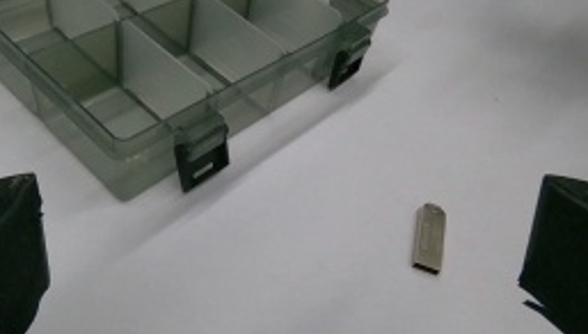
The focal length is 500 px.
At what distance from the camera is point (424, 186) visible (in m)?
0.264

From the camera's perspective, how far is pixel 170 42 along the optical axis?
0.268m

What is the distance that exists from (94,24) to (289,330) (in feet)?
0.578

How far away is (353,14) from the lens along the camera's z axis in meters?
0.305

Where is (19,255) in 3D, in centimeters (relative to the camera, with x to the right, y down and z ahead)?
(-4.5, 1.5, 7.7)

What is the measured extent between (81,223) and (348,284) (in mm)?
115

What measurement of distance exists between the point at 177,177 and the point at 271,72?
0.216 ft

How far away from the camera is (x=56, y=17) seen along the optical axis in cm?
27.0

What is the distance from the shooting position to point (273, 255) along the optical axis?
0.694ft

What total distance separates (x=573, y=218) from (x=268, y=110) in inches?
7.74

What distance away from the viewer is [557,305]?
0.088 metres

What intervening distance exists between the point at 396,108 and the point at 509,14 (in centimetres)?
19.1

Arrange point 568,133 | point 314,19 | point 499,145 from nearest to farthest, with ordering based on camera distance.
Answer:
point 314,19, point 499,145, point 568,133

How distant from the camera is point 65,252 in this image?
187 mm

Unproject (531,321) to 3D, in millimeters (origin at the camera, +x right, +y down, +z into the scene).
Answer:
(104, 68, 223)

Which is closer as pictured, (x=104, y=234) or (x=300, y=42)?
(x=104, y=234)

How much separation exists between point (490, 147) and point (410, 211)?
0.083 m

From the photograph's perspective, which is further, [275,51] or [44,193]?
[275,51]

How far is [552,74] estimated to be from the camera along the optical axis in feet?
1.236

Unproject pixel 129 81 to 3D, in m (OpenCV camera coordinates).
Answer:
(-0.085, -0.044, 0.251)

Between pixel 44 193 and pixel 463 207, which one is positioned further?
pixel 463 207

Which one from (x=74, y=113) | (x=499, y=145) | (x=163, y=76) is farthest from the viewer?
(x=499, y=145)

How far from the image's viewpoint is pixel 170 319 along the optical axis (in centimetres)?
18.0
